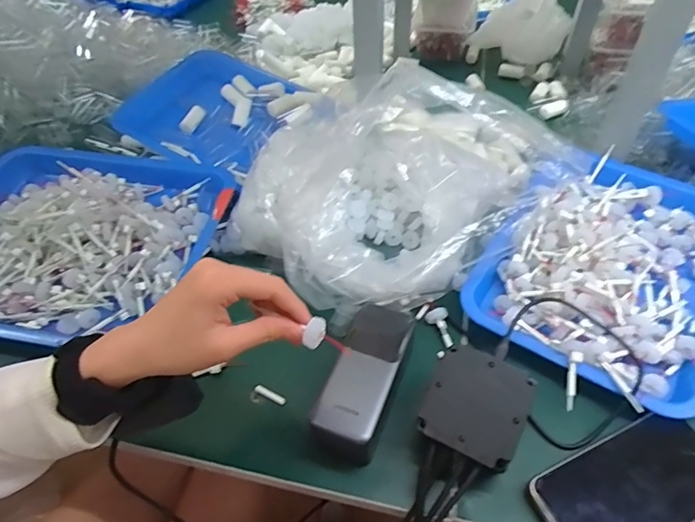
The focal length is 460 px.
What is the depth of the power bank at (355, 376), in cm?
40.8
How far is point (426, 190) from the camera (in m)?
0.429
